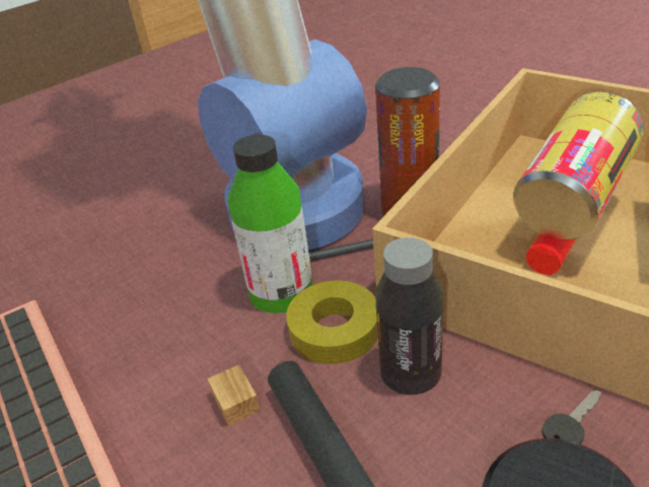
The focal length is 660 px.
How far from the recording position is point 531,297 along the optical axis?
432mm

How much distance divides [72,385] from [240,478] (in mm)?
147

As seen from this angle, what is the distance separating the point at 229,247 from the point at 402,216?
179 mm

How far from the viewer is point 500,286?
0.44 meters

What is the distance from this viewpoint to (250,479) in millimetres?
416

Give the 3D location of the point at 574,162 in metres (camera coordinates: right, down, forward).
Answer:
(0.185, -0.060, 0.483)

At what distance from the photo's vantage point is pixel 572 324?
425mm

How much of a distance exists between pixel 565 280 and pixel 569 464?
193mm

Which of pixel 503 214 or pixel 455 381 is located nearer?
pixel 455 381

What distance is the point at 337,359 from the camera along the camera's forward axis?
1.574 ft

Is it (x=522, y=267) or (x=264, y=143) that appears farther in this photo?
(x=522, y=267)

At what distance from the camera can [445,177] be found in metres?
0.56

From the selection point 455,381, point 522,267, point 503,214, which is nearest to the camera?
point 455,381

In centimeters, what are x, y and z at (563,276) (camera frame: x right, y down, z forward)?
(19.2, 2.6, 52.6)

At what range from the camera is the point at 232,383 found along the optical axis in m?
0.46

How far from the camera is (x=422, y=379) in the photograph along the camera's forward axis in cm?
44.5

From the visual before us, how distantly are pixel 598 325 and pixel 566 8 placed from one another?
72.4cm
